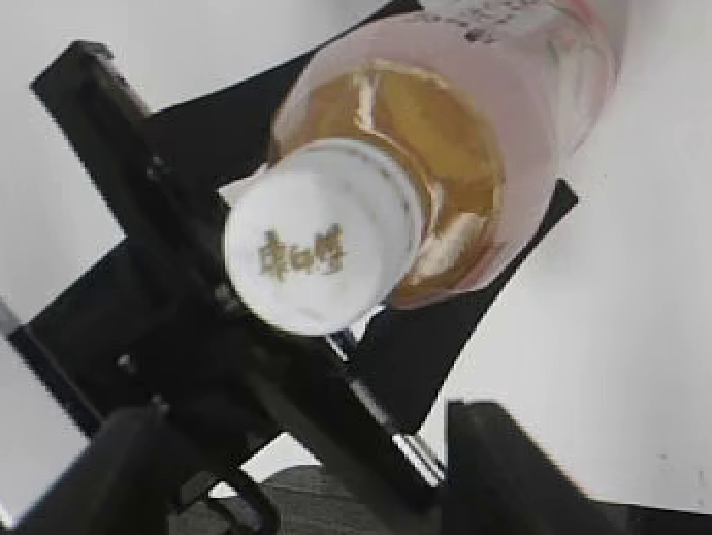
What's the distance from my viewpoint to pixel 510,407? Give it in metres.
Approximately 0.408m.
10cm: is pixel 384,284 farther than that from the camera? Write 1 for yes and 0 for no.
1
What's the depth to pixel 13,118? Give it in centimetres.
48.4cm or so.
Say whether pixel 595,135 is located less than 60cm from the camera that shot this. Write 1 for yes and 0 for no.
1
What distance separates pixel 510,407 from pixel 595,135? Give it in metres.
Close to 0.116m.
